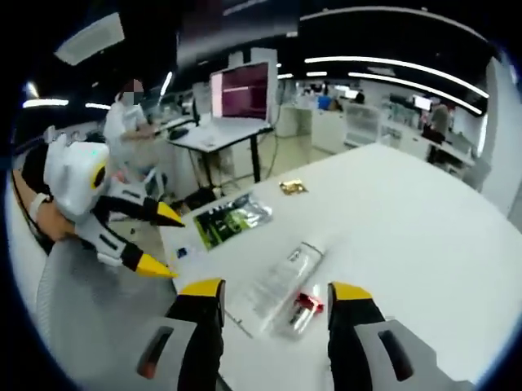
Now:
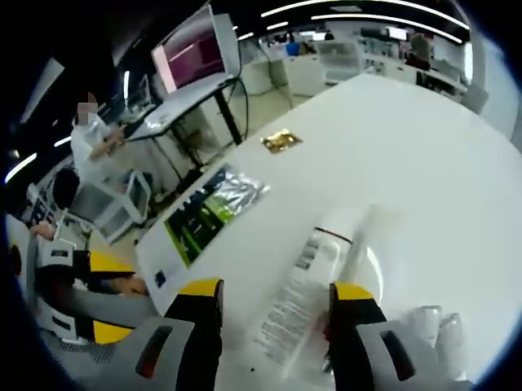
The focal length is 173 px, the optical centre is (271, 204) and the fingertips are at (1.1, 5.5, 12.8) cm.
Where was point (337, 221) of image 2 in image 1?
[316, 241]
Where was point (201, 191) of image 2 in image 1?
[229, 205]
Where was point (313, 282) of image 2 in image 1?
[294, 270]
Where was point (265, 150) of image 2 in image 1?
[280, 191]
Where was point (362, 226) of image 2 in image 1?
[332, 247]
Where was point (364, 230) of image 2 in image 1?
[332, 249]
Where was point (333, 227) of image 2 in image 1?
[313, 244]
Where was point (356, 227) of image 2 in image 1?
[327, 247]
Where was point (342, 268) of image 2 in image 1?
[313, 267]
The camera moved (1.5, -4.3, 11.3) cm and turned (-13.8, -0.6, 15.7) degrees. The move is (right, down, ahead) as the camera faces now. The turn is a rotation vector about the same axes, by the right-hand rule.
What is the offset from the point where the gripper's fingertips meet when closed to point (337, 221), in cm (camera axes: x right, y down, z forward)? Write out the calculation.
Match in image 1: (316, 241)
Lens distortion: small
Without the rotation = (316, 241) rotated by (13.8, 0.6, -15.7) degrees = (320, 186)
Parallax in y = 186 − 221 = -35 px
Pixels from centre = 186 − 204 = -18 px
Depth = (focal length × move down − pixels from centre × move ahead) / parallax = (173 × (-4.3) − (-18) × 11.3) / (-35) = (-743.9 − (-203.4)) / (-35) = -540.5 / (-35) = 15.4 cm
Right of the camera ≈ 6.2 cm
Down from the camera ≈ 1.7 cm
From the fingertips = (right, down, depth) − fingertips = (6.2, 1.7, 15.4) − (1.1, 5.5, 12.8) = (5.1, -3.8, 2.6) cm
Between the fingers? no
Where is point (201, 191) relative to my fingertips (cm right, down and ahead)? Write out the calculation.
Match in image 1: (229, 205)
Lens distortion: too large to triangulate
Depth by eye ≈ 28.4 cm
Right of the camera ≈ -12.2 cm
Down from the camera ≈ -2.3 cm
From the fingertips = (right, down, depth) − fingertips = (-12.2, -2.3, 28.4) − (1.1, 5.5, 12.8) = (-13.3, -7.8, 15.6) cm
Between the fingers? no
